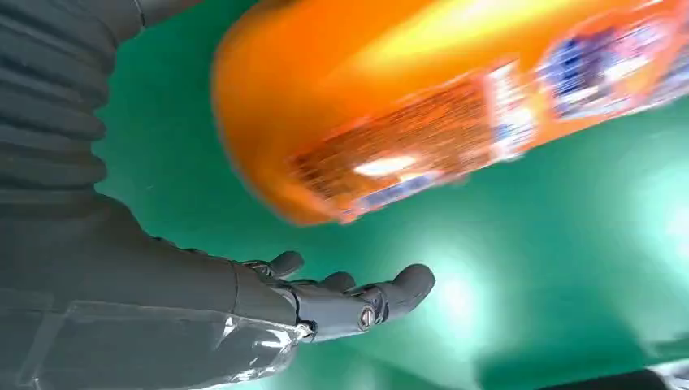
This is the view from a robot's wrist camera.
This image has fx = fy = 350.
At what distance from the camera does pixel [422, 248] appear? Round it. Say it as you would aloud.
Twenty-six centimetres
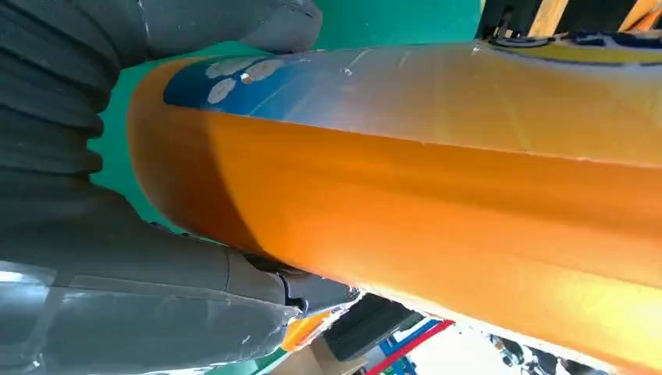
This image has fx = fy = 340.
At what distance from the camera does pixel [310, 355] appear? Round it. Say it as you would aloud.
Eighty-five centimetres
